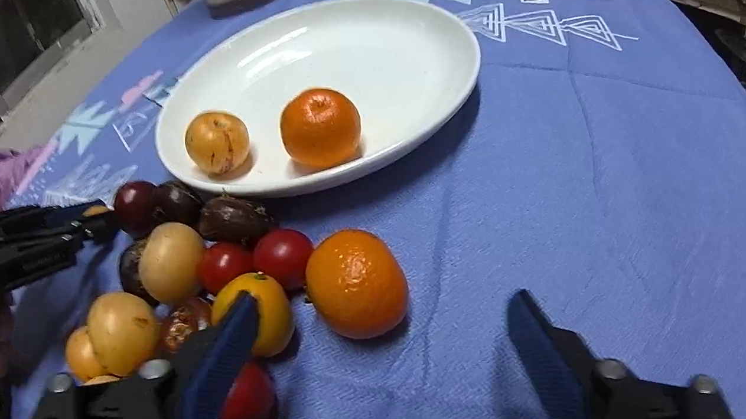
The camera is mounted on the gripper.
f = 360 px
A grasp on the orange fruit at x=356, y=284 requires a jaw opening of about 4 centimeters.
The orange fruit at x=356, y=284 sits 13 centimeters from the camera.
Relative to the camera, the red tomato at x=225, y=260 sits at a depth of 17 centimeters.
